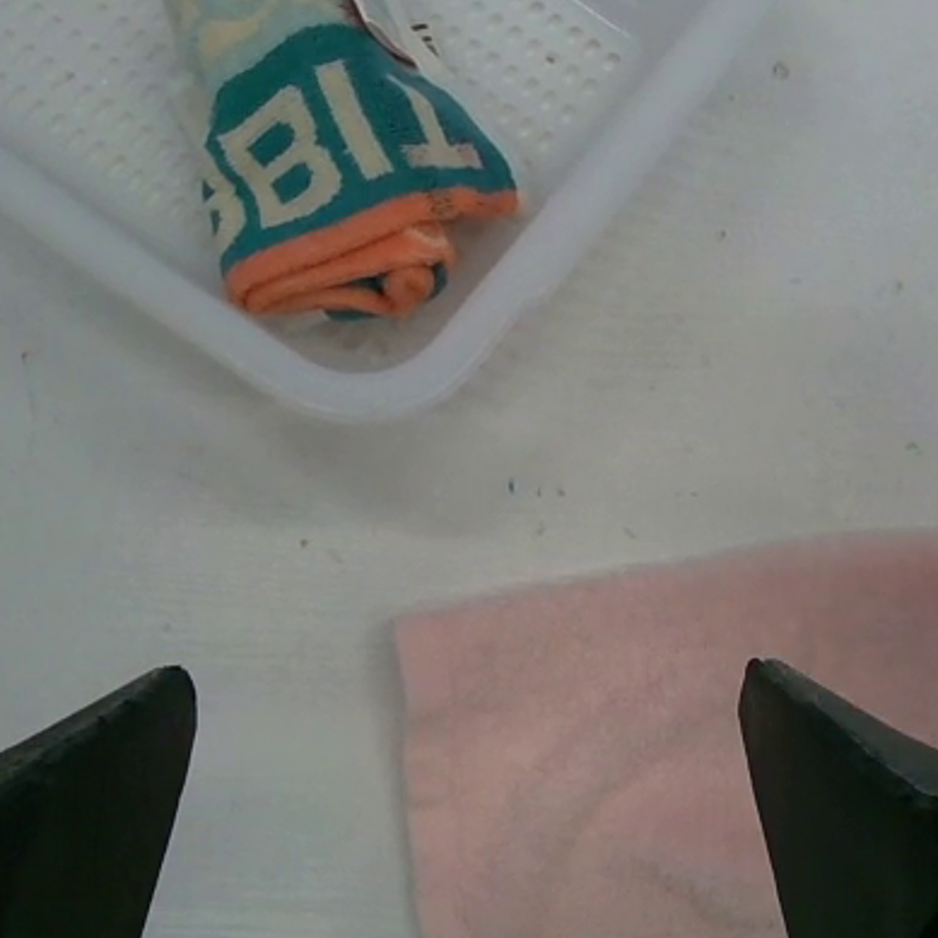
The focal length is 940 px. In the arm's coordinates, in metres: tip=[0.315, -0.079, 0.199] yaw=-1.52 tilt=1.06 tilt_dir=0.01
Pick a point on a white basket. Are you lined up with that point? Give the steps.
White basket: pixel (15, 56)
Going straight down, the gripper lands at: (452, 707)
Offset right in the picture ≈ -0.175 m
Offset up in the picture ≈ 0.247 m
Picture right, in the arm's axes = (cos(yaw), sin(yaw)) = (cos(-1.52), sin(-1.52)) = (0.051, -0.999)
Picture up, in the arm's axes = (-sin(yaw), cos(yaw)) = (0.999, 0.051)
Move = offset right × picture right + offset up × picture up = -0.175 × (0.051, -0.999) + 0.247 × (0.999, 0.051) = (0.238, 0.187) m
Goal = tip + move = (0.315, -0.079) + (0.238, 0.187) = (0.553, 0.108) m
Distance to move = √(0.238² + 0.187²) = 0.303 m
Lined up (within 0.02 m)? 0.303 ≥ 0.02, so no
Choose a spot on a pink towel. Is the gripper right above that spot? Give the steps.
Pink towel: pixel (594, 888)
Going straight down, the gripper lands at: (452, 707)
Offset right in the picture ≈ 0.049 m
Offset up in the picture ≈ -0.062 m
Picture right, in the arm's axes = (cos(yaw), sin(yaw)) = (cos(-1.52), sin(-1.52)) = (0.051, -0.999)
Picture up, in the arm's axes = (-sin(yaw), cos(yaw)) = (0.999, 0.051)
Move = offset right × picture right + offset up × picture up = 0.049 × (0.051, -0.999) + (-0.062) × (0.999, 0.051) = (-0.059, -0.052) m
Goal = tip + move = (0.315, -0.079) + (-0.059, -0.052) = (0.256, -0.131) m
Distance to move = √((-0.059)² + (-0.052)²) = 0.079 m
Lined up (within 0.02 m)? 0.079 ≥ 0.02, so no
